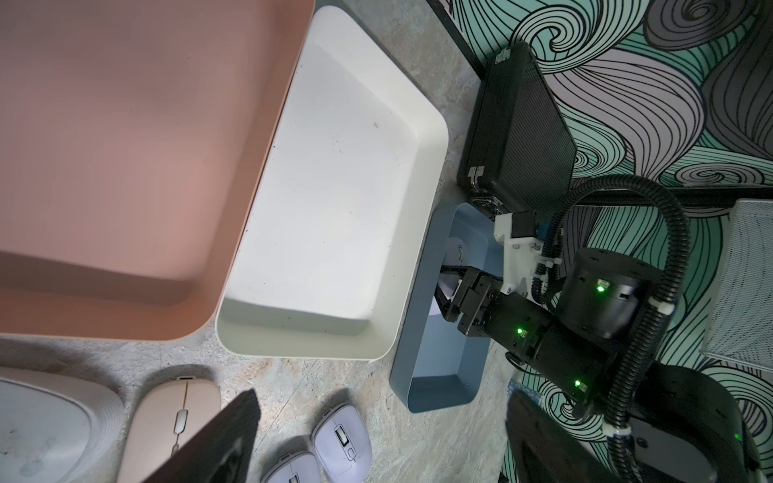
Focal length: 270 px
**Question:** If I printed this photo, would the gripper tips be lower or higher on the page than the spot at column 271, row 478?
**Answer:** higher

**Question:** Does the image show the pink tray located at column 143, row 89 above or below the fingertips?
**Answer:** above

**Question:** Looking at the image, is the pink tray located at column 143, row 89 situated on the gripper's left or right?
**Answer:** left

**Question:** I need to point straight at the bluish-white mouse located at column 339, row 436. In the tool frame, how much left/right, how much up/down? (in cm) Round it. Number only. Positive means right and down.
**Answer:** [-4, 21]

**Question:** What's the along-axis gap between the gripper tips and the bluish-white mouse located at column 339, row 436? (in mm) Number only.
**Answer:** 111

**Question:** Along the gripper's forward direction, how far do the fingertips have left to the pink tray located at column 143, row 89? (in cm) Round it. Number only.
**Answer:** 14

